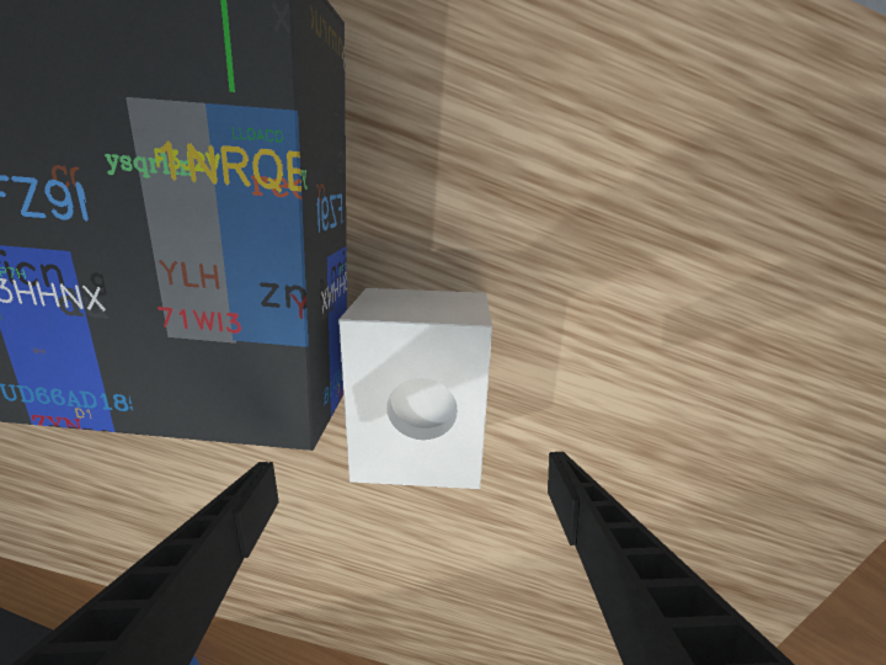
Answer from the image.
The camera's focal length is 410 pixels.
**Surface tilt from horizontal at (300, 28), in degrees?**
90 deg

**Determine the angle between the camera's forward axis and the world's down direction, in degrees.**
21 deg

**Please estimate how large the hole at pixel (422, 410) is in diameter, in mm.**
29mm

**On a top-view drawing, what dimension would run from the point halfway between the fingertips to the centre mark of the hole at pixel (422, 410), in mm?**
9mm

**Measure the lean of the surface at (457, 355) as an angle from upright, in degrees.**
90 deg

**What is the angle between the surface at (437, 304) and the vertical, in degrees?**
0 deg

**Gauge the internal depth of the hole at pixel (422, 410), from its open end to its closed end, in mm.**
9mm

